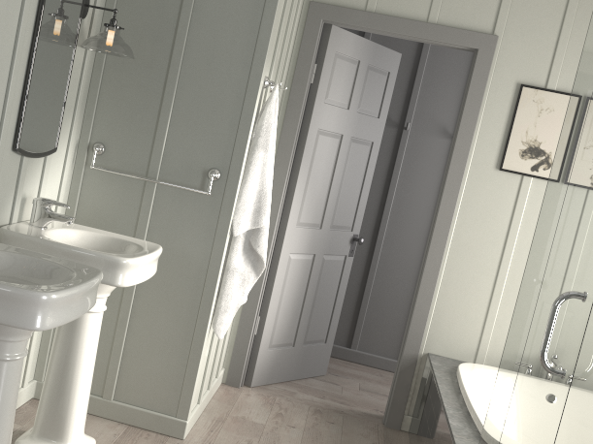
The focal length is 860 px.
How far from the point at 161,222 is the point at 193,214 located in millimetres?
152

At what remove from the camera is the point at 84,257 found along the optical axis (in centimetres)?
305

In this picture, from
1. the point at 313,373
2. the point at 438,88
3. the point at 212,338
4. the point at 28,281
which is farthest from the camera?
the point at 438,88

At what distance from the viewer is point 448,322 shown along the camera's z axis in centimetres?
479

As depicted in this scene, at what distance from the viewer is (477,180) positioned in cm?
471

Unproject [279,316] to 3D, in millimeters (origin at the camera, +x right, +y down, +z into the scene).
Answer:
(-104, 552, 5008)

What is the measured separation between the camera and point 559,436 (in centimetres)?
218

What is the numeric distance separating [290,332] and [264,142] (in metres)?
1.64

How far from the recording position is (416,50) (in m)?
5.97

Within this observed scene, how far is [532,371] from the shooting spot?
2612 mm

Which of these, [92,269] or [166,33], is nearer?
[92,269]

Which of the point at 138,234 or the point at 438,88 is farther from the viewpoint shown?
the point at 438,88

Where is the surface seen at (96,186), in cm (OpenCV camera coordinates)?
(-91, -16, 385)

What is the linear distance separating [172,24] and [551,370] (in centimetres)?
229

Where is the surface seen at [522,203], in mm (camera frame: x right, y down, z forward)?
(1187, -99, 4695)

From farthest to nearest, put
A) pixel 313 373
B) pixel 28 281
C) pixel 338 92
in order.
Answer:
pixel 313 373 → pixel 338 92 → pixel 28 281

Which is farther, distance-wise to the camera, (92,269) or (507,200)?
(507,200)

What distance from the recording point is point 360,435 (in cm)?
458

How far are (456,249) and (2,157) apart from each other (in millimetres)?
2620

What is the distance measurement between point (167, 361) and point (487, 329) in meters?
1.84

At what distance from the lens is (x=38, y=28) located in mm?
3061

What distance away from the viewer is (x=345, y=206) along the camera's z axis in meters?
5.31

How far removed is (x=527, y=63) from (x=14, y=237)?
2.88m
